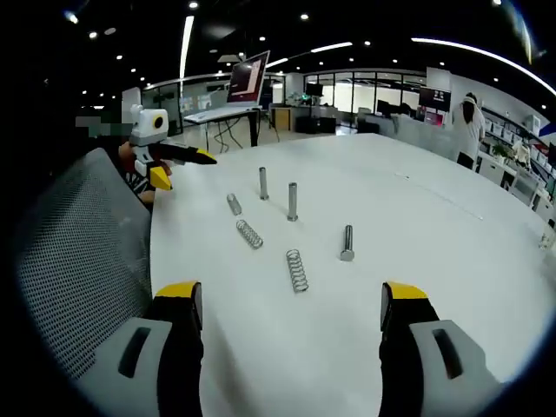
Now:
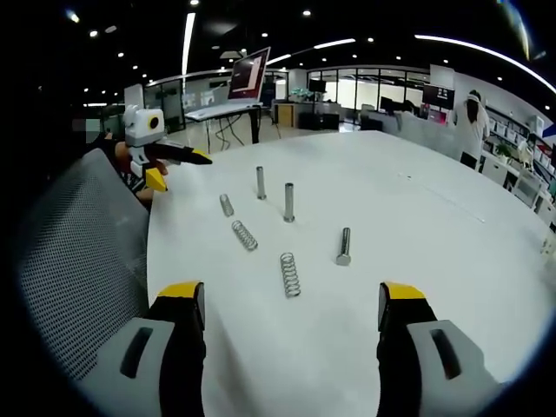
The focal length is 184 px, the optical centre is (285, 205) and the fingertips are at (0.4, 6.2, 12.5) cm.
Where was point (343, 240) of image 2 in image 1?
[346, 237]
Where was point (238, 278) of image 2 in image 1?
[244, 275]
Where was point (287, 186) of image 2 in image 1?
[290, 185]
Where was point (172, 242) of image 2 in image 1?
[175, 241]
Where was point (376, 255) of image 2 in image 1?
[378, 252]
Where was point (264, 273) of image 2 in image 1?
[268, 270]
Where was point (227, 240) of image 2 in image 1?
[231, 238]
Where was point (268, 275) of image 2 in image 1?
[272, 273]
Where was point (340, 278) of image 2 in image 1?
[344, 274]
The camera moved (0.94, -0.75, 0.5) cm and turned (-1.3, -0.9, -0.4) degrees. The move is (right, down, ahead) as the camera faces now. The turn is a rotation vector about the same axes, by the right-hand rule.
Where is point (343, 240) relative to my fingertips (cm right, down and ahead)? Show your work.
In image 1: (346, 237)
Lens distortion: small
With the camera's turn undone = (346, 237) rotated by (1.3, 0.9, 0.4) degrees = (349, 233)
Parallax in y = 233 - 240 = -7 px, too small to triangulate
Estimated depth: about 22.5 cm
Right of the camera: about 7.5 cm
Down from the camera: about 4.5 cm
Offset = (right, down, depth) - fingertips = (7.5, 4.5, 22.5) - (0.4, 6.2, 12.5) = (7.1, -1.7, 10.0) cm
Would the fingertips close on that exact spot? no
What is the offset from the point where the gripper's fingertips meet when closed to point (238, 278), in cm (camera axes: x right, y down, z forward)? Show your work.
In image 1: (244, 275)
Lens distortion: small
With the camera's turn undone = (244, 275) rotated by (1.3, 0.9, 0.4) degrees = (247, 270)
Parallax in x = 247 - 238 = 9 px, too small to triangulate
Estimated depth: about 19.0 cm
Right of the camera: about -5.2 cm
Down from the camera: about 8.2 cm
Offset = (right, down, depth) - fingertips = (-5.2, 8.2, 19.0) - (0.4, 6.2, 12.5) = (-5.6, 2.0, 6.5) cm
Would the fingertips close on that exact spot? no
